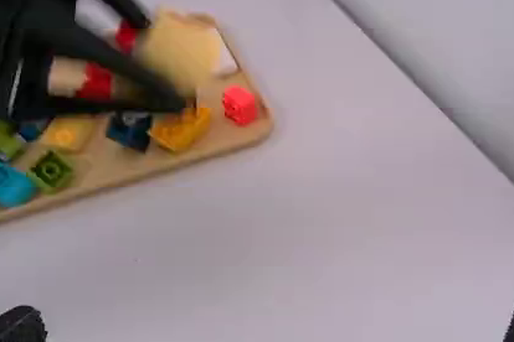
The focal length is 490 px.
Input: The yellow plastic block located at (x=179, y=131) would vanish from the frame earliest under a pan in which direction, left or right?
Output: right
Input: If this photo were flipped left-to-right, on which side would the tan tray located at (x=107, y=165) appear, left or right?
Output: right
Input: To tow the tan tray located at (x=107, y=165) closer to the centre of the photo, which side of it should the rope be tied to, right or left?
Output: right
